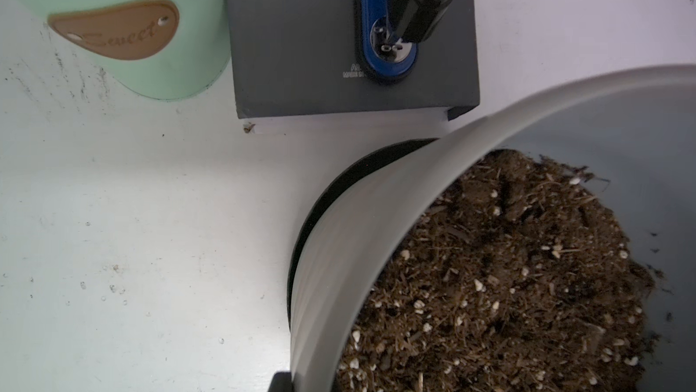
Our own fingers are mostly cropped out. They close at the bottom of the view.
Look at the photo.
Left or right of the claw is the soil at pixel 492,368?
Answer: I'm going with right.
Forward gap along the tool axis between gripper tips and the soil at pixel 492,368 (mm)?
Answer: Approx. 38 mm.
